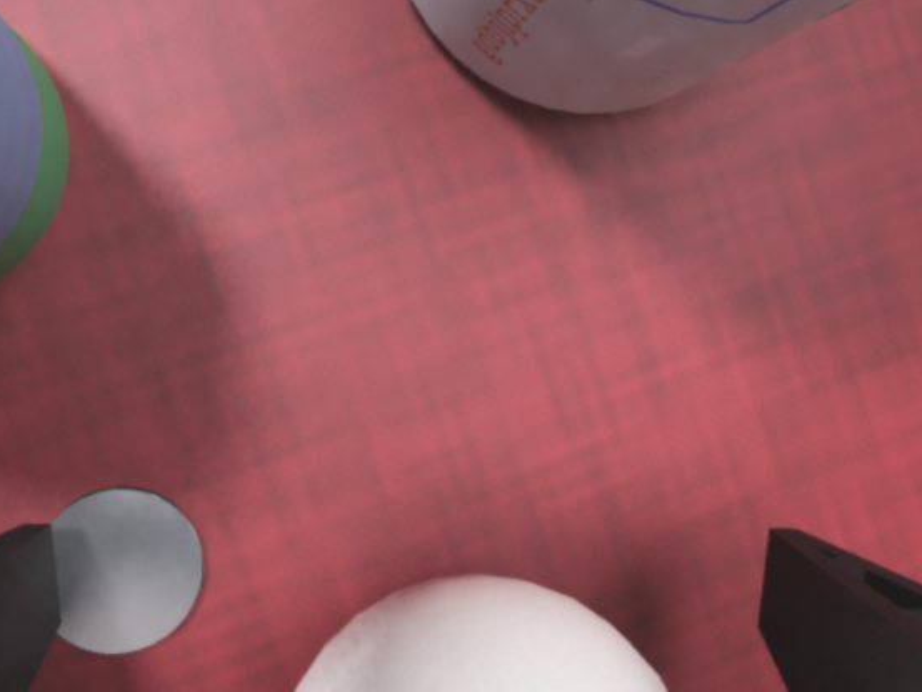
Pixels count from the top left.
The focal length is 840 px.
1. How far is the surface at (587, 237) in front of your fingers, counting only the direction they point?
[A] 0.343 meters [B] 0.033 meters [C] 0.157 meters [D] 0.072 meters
[B] 0.033 meters
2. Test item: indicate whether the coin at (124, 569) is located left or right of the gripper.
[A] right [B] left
[B] left
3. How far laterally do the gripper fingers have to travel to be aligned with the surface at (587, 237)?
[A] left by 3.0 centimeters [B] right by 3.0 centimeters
[B] right by 3.0 centimeters
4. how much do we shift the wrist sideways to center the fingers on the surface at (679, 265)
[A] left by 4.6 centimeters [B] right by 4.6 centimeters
[B] right by 4.6 centimeters
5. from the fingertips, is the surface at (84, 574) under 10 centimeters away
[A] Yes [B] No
[A] Yes
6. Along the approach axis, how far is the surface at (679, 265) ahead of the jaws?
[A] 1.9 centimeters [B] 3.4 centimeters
[B] 3.4 centimeters
